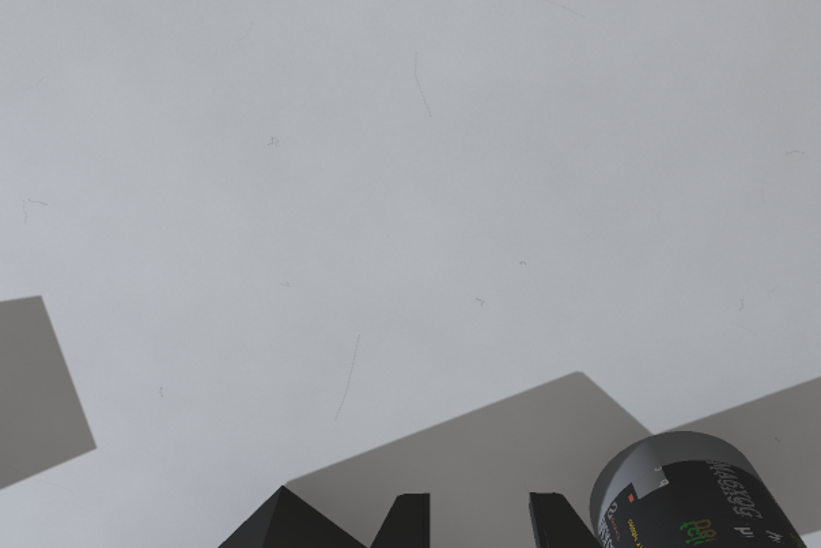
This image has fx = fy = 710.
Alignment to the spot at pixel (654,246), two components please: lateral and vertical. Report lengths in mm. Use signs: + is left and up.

-53, +44

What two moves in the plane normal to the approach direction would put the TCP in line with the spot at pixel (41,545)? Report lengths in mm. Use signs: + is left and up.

+143, -63

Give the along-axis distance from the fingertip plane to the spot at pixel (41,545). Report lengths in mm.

56

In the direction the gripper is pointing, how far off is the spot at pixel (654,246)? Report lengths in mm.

54

